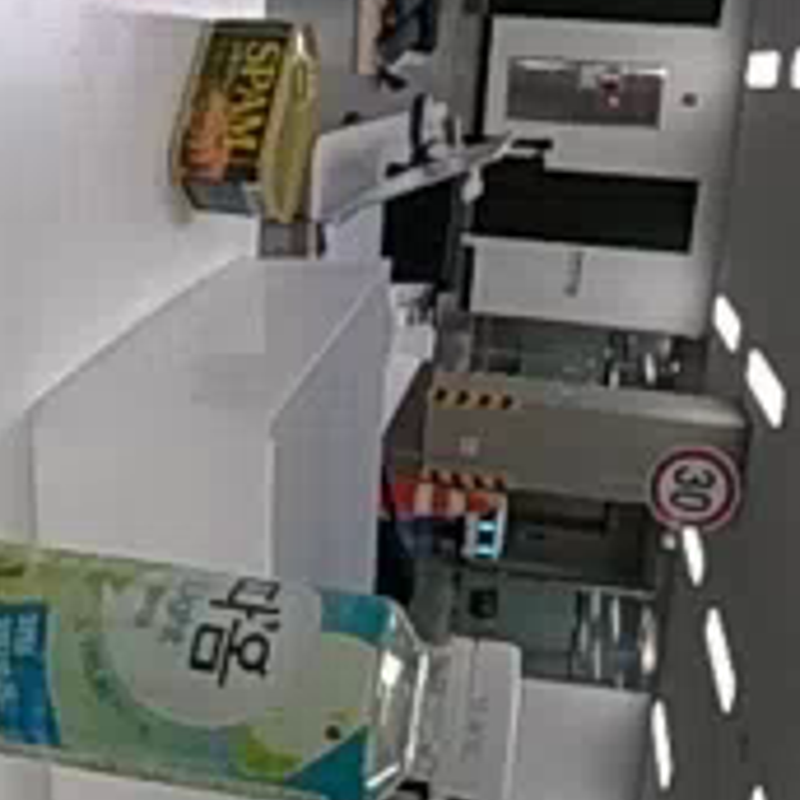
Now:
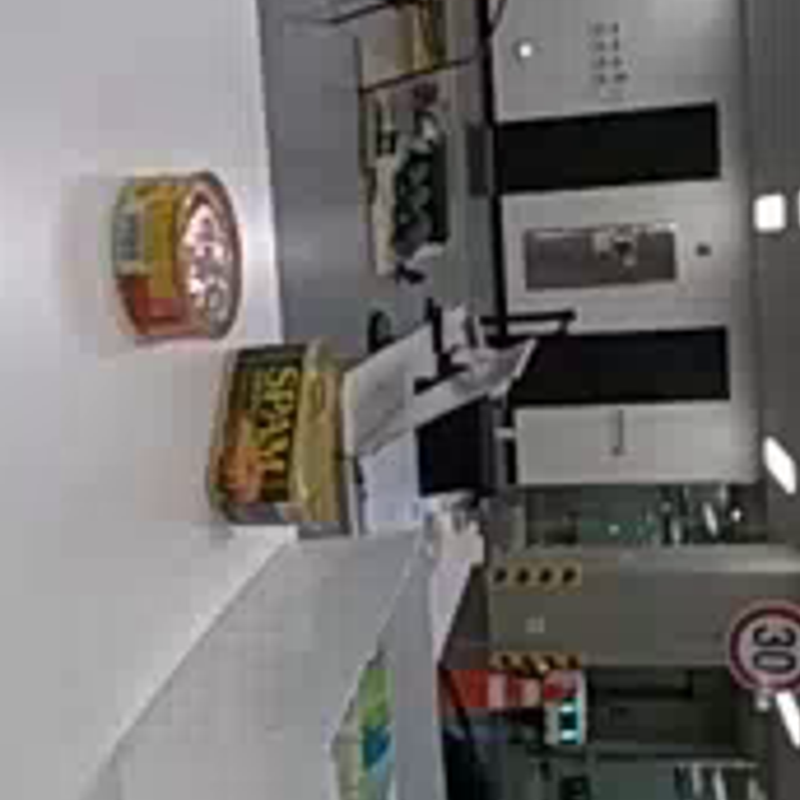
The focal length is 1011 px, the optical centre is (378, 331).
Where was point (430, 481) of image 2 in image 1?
[392, 255]
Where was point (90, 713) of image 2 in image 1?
[20, 350]
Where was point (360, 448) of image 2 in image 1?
[325, 215]
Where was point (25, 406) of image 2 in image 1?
out of view
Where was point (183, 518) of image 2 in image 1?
[141, 183]
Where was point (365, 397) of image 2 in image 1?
[337, 166]
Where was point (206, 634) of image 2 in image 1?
[154, 317]
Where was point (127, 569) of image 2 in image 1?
[73, 212]
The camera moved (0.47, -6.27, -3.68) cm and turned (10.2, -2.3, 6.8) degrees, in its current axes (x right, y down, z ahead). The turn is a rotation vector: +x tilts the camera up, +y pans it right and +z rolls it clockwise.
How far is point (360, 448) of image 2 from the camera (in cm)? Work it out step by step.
In image 1: (325, 215)
Lens distortion: small
Without the rotation = (325, 215) rotated by (-10.2, 2.3, -6.8) degrees = (363, 400)
Parallax in y = 400 − 448 = -48 px
Pixels from centre = 400 − 331 = 69 px
Depth = (focal length × move down − pixels from centre × move ahead) ÷ parallax = (1011 × (-6.27) − 69 × (-3.68)) ÷ (-48) = (-6338.97 − (-253.92)) ÷ (-48) = -6085.05 ÷ (-48) = 126.8 cm
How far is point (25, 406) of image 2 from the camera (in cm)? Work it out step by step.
In image 1: out of view, so can't triangulate
Depth ≈ 34.3 cm
